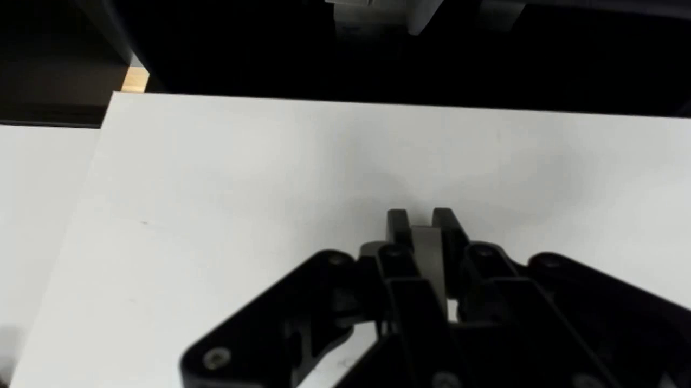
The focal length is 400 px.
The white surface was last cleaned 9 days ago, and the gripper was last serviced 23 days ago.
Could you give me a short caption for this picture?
Black robot gripper above a white surface
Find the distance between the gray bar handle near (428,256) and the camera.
5.5 inches.
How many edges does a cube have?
12 edges
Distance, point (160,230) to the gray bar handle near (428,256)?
5.0 inches.
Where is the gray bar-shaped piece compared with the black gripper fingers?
The gray piece is between the two black fingers.
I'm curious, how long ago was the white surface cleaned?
9 days ago
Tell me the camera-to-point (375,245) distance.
5.8 inches.
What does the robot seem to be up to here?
It seems to be using its gripper over a white surface, perhaps to handle something between its jaws.
